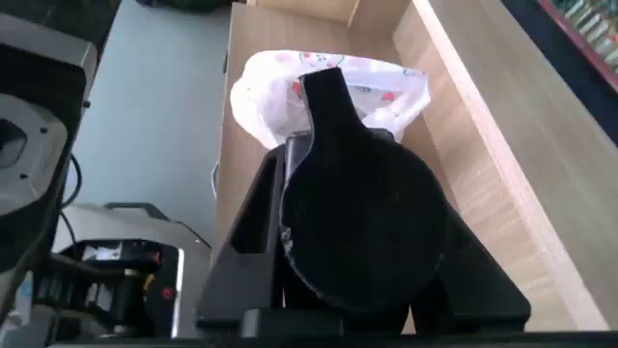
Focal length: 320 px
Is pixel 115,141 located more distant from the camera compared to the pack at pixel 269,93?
Yep
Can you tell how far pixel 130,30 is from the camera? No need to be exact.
Around 168 cm.
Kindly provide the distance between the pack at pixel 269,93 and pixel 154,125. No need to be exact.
Close to 103 cm.
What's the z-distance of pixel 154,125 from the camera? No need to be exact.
The camera is 141 cm from pixel 154,125.
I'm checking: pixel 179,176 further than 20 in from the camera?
Yep
